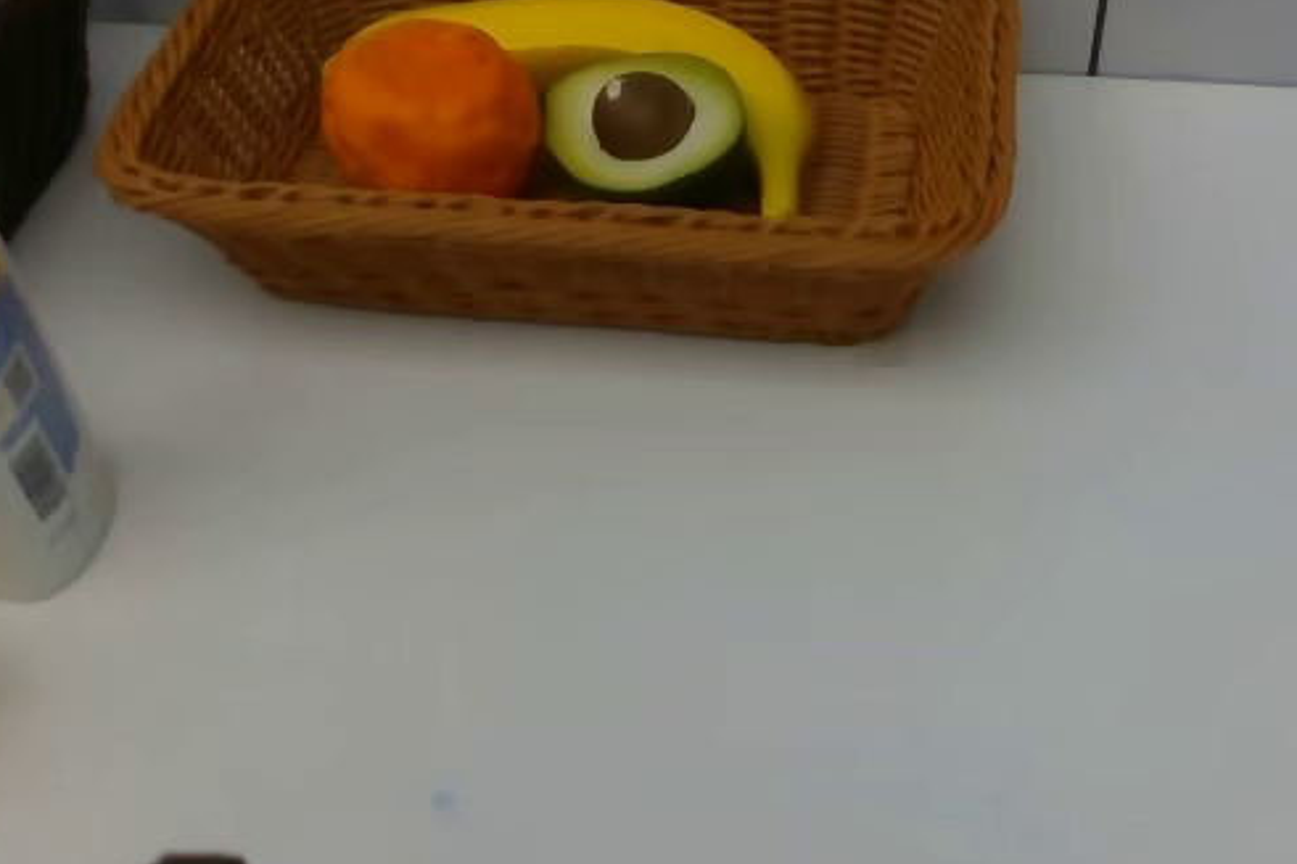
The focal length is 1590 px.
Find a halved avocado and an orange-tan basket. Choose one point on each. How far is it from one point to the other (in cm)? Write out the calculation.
Halved avocado: pixel (645, 120), depth ≈ 55.7 cm
Orange-tan basket: pixel (561, 289), depth ≈ 53.8 cm
Difference across the image ≈ 6.7 cm
Depth difference = 55.7 - 53.8 = 1.9 cm
Distance = sqrt(difference across the image^2 + depth difference^2) = sqrt(6.7^2 + 1.9^2) = 7.0 cm
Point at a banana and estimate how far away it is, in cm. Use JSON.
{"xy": [656, 27], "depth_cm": 60.4}
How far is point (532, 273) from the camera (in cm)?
53.0
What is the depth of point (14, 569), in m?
0.47
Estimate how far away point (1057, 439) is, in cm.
53.1
